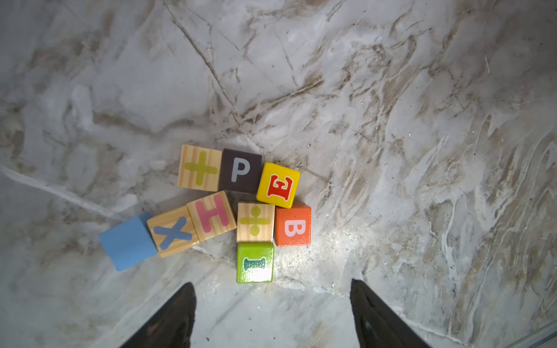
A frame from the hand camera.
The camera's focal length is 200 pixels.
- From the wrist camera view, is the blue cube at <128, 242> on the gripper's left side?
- Yes
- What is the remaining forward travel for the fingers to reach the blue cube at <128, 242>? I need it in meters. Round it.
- 0.04 meters
